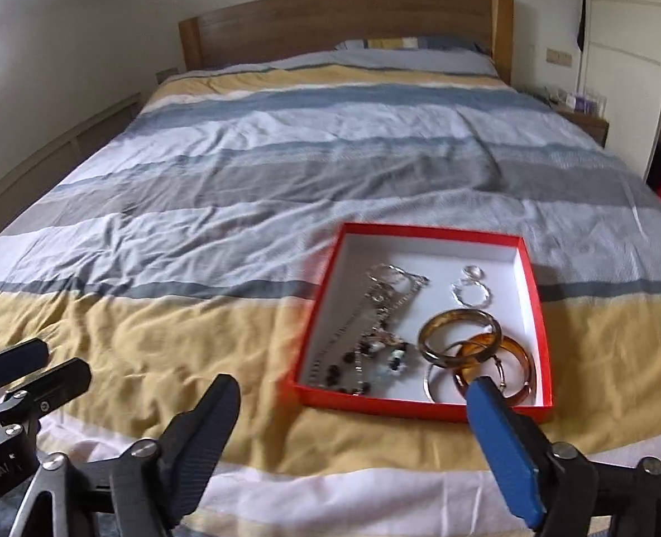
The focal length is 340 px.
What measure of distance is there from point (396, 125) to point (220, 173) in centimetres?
40.9

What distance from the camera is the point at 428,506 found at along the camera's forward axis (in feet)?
0.596

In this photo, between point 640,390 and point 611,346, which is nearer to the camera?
point 640,390

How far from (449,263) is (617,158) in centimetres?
63.4

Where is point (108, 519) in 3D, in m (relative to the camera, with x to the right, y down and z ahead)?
(-0.180, 0.191, 0.172)

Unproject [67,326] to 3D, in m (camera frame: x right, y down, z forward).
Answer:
(-0.347, 0.069, 0.349)

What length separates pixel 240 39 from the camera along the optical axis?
5.234ft

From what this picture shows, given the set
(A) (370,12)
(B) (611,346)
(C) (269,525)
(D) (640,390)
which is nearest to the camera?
(C) (269,525)

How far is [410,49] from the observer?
54.27 inches

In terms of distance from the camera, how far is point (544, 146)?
621 millimetres

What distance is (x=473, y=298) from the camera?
0.335 meters

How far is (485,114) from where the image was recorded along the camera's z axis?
2.703 ft

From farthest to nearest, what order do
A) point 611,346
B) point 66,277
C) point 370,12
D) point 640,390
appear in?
point 370,12, point 66,277, point 611,346, point 640,390

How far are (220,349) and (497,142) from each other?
0.675 meters

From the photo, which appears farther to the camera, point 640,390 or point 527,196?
point 527,196

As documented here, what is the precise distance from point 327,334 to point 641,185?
0.693 metres

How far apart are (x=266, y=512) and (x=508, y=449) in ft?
0.627

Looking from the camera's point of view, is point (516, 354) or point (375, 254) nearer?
point (516, 354)

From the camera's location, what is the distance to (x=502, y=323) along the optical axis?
12.00 inches

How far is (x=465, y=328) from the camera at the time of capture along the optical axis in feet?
1.009

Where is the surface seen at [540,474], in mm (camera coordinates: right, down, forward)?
(48, 47, 58)

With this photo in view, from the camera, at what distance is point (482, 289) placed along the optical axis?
34.1 cm

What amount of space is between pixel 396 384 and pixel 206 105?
136.1 cm
